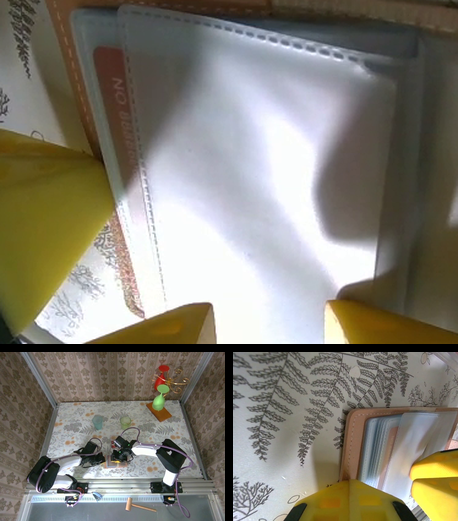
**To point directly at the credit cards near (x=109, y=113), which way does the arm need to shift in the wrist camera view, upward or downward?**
Up.

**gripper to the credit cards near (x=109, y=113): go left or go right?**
Left.

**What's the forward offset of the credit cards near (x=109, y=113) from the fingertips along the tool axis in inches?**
1.2 inches.

